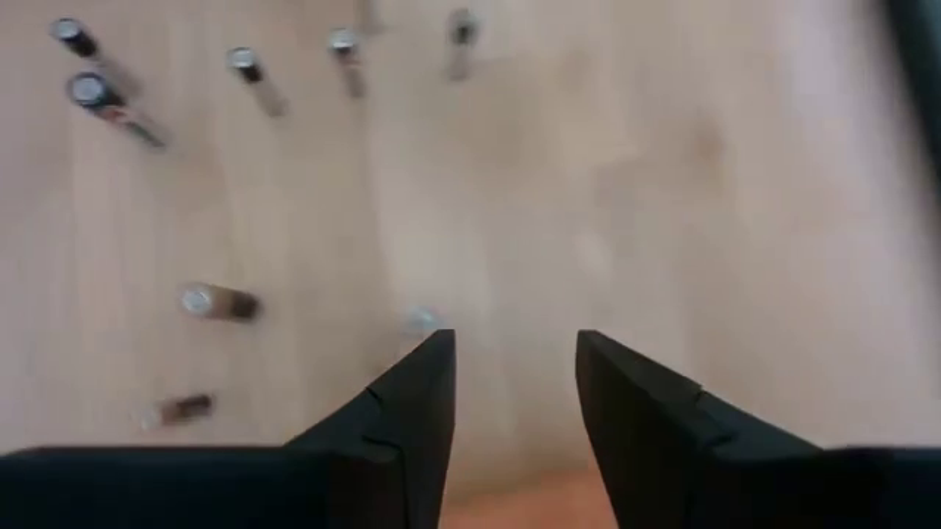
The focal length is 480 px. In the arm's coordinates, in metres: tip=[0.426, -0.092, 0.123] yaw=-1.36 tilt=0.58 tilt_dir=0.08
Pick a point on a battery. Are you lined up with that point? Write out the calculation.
Battery: at (93, 94)
Going straight down, the gripper lands at: (478, 357)
Error right in the picture ≈ -0.144 m
Error up in the picture ≈ 0.091 m
Picture right, in the arm's axes = (cos(yaw), sin(yaw)) = (cos(-1.36), sin(-1.36)) = (0.209, -0.978)
Picture up, in the arm's axes = (-sin(yaw), cos(yaw)) = (0.978, 0.209)
Move = error right × picture right + error up × picture up = -0.144 × (0.209, -0.978) + 0.091 × (0.978, 0.209) = (0.059, 0.160) m
Goal = tip + move = (0.426, -0.092) + (0.059, 0.160) = (0.485, 0.068) m
Distance to move = √(0.059² + 0.160²) = 0.171 m
Lined up (within 0.02 m)? 0.171 ≥ 0.02, so no
